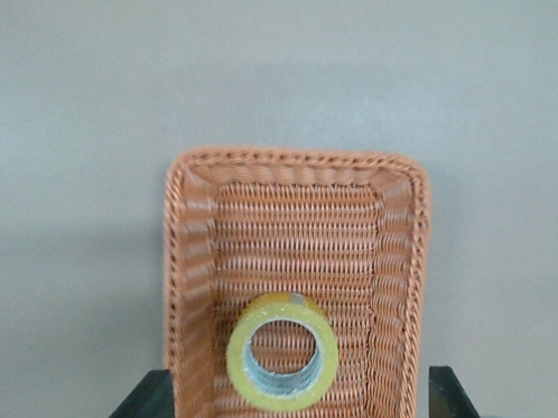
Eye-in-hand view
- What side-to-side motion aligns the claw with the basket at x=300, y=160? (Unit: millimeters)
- left 14 mm
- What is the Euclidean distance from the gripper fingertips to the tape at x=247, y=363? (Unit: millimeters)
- about 294 mm
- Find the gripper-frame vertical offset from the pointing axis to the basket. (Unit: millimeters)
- up 83 mm
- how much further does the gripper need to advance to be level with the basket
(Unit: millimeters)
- about 254 mm
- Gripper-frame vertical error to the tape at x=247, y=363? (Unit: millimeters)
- down 118 mm
